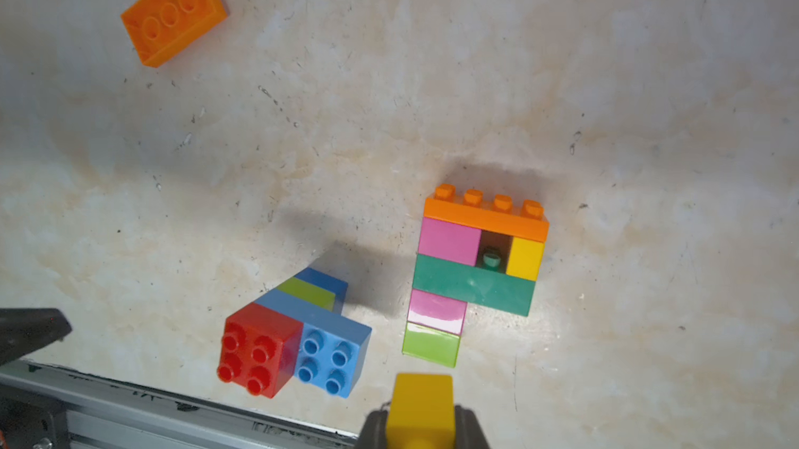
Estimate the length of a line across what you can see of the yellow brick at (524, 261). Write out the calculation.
True span ≈ 1.8 cm
Opposite edges: (521, 277), (529, 240)
Span in the image = √((529 - 521)² + (277 - 240)²) = 38 px
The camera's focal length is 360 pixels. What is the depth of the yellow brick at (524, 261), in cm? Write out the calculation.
Distance = focal length × true span / span in the image = 360 × 1.8 / 38 = 17.1 cm
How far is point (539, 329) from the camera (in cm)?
21.4
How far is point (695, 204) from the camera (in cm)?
18.5
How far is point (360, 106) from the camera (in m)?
0.213
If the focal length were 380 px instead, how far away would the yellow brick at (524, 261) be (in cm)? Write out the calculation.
Distance = focal length × true span / span in the image = 380 × 1.8 / 38 = 18.0 cm
